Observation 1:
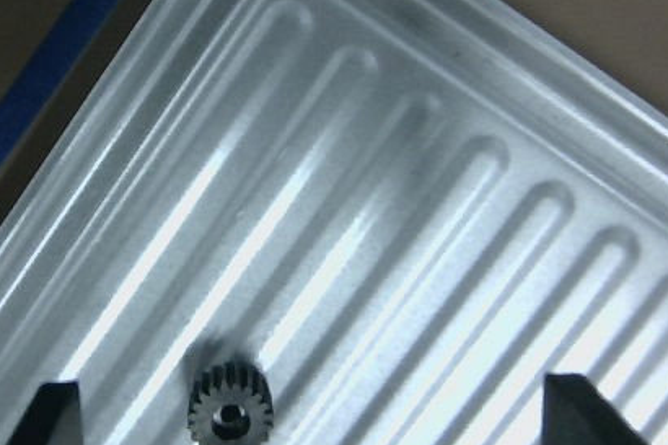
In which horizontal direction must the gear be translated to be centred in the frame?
Right
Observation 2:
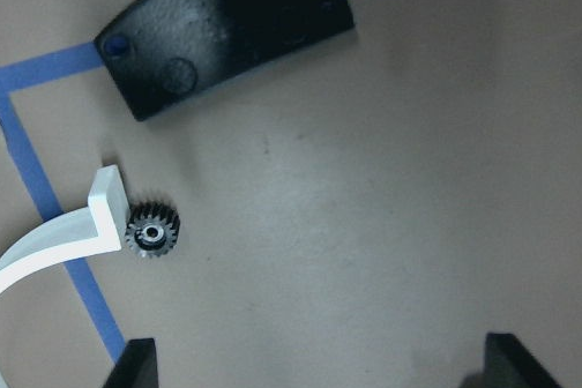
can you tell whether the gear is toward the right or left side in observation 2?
Left
